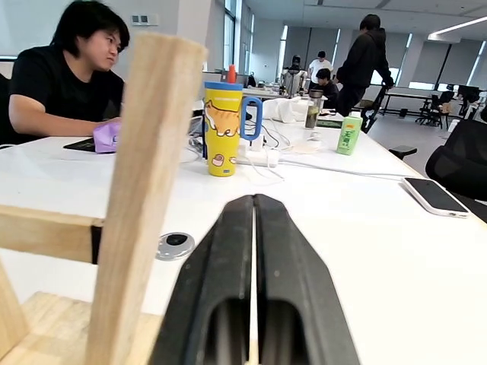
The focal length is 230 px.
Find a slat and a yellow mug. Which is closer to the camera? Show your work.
Slat: pixel (49, 233), depth ≈ 12.6 cm
Yellow mug: pixel (225, 106), depth ≈ 45.6 cm
Depths: 12.6 < 45.6
Answer: slat
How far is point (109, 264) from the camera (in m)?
0.114
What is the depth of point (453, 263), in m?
0.306
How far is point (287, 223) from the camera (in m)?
0.074
